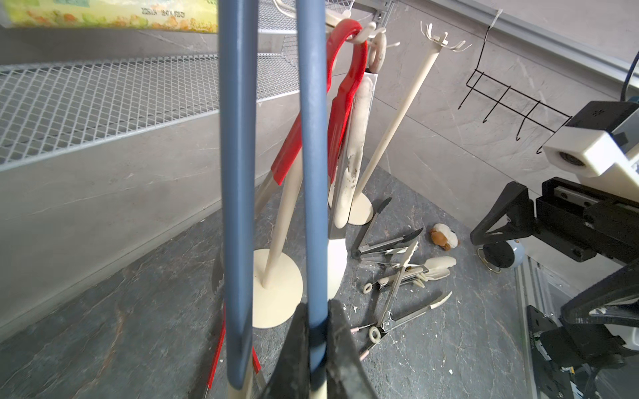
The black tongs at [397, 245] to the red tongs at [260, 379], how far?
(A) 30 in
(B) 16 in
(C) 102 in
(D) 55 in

B

